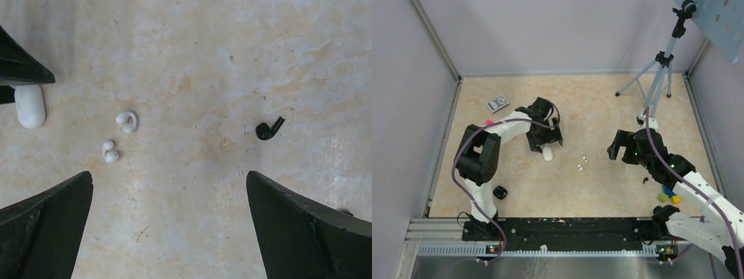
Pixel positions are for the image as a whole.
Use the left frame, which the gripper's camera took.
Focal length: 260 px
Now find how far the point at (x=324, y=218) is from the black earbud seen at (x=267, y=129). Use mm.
186
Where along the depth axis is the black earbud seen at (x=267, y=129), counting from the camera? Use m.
0.263
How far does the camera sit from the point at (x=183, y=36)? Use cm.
29.7
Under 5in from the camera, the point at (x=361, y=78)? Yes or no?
No.
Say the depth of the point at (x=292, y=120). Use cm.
26.4
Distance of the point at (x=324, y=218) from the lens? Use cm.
8.4
